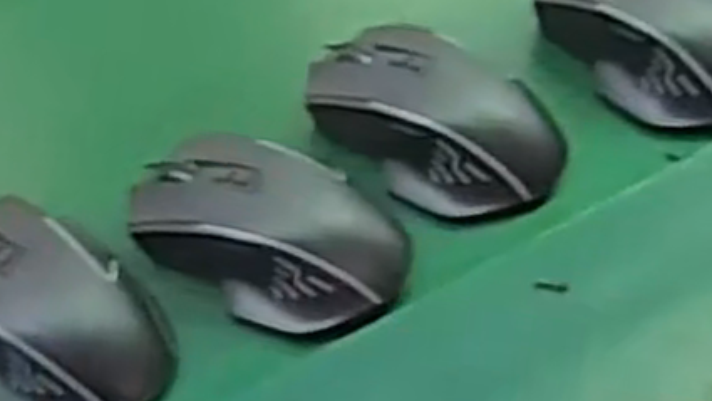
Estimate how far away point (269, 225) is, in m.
0.484
